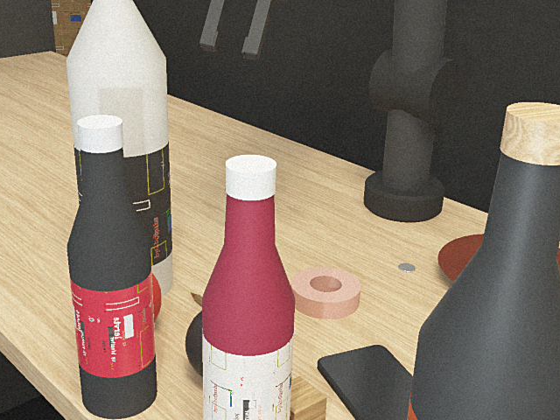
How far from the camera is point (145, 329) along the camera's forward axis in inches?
21.50

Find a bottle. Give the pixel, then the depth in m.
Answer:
[248,304], 0.440 m

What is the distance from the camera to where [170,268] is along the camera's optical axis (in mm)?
731

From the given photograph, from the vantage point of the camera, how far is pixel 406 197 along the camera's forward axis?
888mm

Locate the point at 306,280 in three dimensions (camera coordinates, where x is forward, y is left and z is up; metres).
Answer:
(0.728, -0.027, -0.070)

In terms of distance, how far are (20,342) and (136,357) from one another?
16.1 centimetres

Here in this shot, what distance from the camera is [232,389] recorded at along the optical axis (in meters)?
0.463

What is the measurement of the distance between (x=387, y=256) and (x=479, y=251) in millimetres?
494

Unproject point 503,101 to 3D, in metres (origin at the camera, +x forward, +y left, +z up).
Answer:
(1.016, -0.309, 0.151)

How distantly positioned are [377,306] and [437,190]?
0.242 m

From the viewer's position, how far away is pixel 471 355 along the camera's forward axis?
318mm

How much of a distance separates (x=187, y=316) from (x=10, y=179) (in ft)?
1.402

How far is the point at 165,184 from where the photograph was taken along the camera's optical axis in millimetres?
688

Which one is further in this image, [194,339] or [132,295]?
[194,339]

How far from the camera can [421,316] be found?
0.711 m

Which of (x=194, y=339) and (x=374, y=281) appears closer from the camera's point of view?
(x=194, y=339)

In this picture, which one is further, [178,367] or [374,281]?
[374,281]

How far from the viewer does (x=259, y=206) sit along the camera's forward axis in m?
0.427
